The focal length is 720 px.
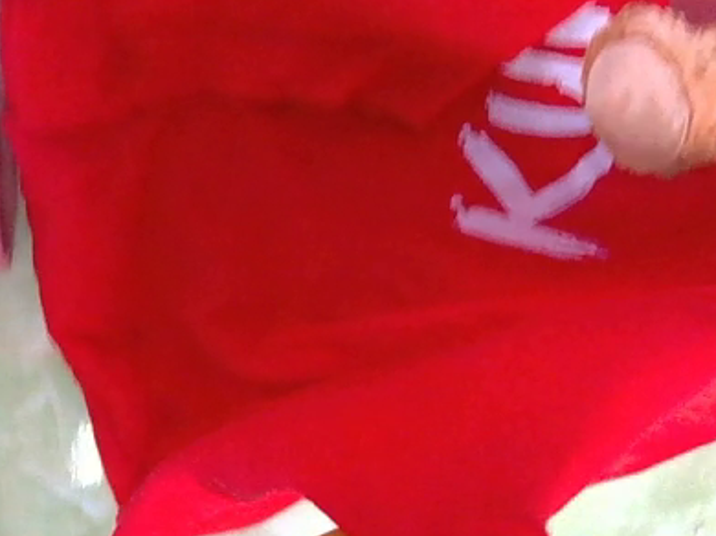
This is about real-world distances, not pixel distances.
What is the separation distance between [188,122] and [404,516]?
180 mm

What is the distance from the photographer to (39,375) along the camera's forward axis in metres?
0.253

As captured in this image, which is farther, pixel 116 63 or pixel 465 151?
pixel 465 151

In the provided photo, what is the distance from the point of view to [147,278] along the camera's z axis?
0.790ft

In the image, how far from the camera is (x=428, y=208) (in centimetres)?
25.1

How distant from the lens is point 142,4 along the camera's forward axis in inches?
8.22

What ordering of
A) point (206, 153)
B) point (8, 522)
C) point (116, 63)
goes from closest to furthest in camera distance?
point (116, 63), point (206, 153), point (8, 522)

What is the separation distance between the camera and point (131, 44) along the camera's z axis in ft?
0.701

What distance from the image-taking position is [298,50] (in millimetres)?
226

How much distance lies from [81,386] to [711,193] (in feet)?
0.771

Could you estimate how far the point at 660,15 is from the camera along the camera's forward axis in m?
0.246

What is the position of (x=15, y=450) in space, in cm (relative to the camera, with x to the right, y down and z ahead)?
(-12.1, 6.5, 25.8)

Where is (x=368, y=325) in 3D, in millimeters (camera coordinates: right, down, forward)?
(4, 20, 248)

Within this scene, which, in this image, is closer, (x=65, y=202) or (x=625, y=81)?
(x=65, y=202)

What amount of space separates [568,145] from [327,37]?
0.092m

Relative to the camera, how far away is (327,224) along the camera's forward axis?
0.247 meters

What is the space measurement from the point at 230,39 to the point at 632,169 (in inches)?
5.79

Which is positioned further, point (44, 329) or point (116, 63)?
point (44, 329)

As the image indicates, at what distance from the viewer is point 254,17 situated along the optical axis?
0.714ft

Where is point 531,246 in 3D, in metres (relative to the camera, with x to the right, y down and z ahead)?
(0.063, -0.008, 0.260)

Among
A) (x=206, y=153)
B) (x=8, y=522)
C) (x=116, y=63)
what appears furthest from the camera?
(x=8, y=522)

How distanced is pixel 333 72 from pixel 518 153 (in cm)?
7.1

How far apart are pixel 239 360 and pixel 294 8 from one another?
11.3cm
